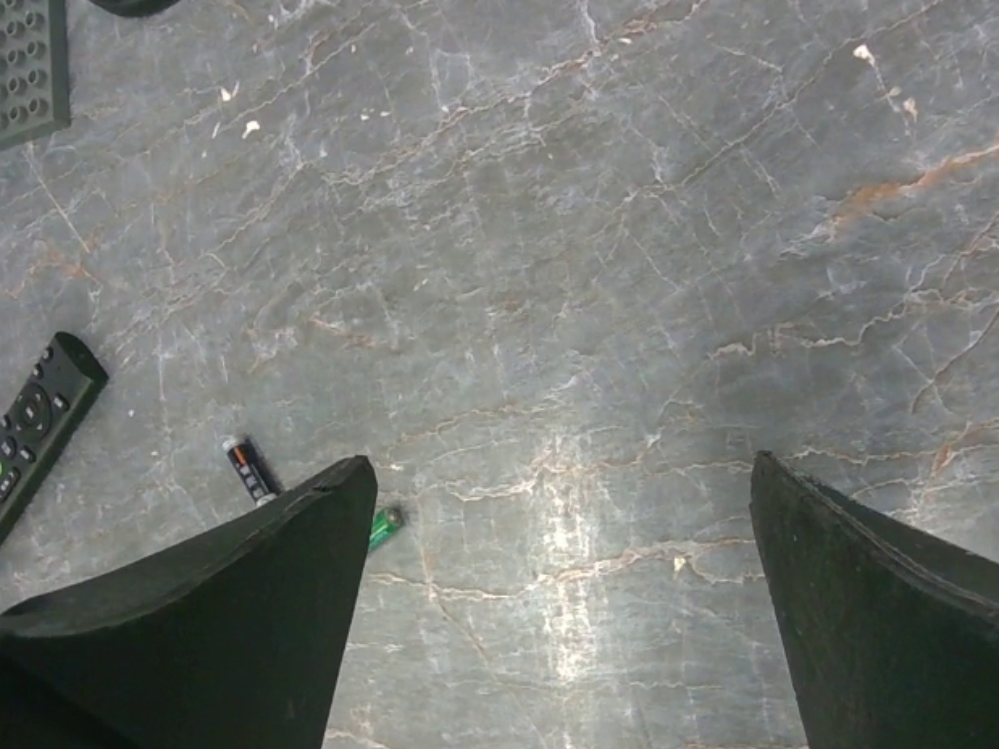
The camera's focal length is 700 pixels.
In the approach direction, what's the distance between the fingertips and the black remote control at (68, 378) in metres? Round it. ~0.15 meters
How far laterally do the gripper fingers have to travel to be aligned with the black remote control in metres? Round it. 0.25 meters left
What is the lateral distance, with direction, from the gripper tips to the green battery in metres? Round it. 0.07 meters left
